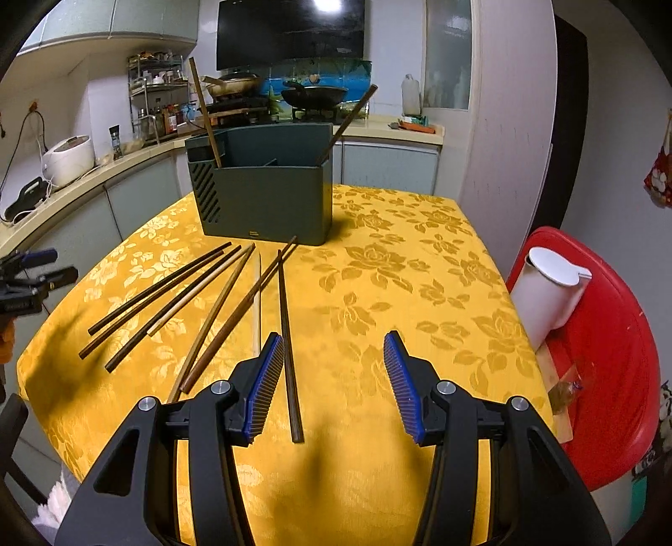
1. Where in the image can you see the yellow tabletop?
x=420, y=261
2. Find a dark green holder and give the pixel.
x=269, y=197
